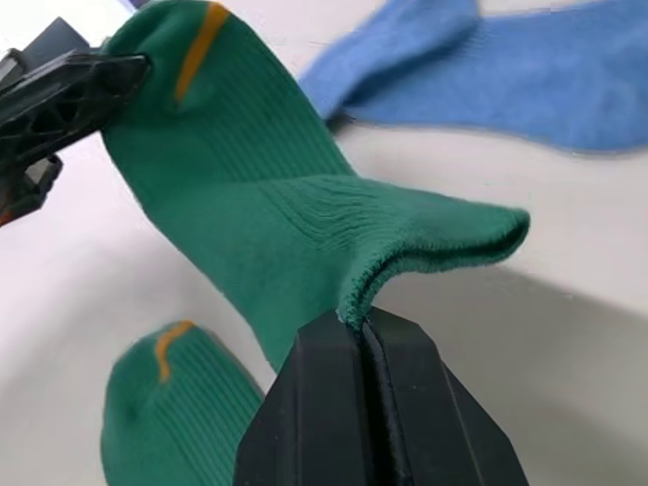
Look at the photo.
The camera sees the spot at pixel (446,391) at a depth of 7 cm.
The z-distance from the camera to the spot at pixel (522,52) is 26 cm.
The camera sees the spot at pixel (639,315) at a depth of 17 cm.
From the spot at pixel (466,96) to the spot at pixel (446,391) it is 22 cm.
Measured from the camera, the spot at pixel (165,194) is 22 cm away.
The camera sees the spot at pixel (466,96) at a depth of 26 cm.
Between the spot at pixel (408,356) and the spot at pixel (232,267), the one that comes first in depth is the spot at pixel (408,356).
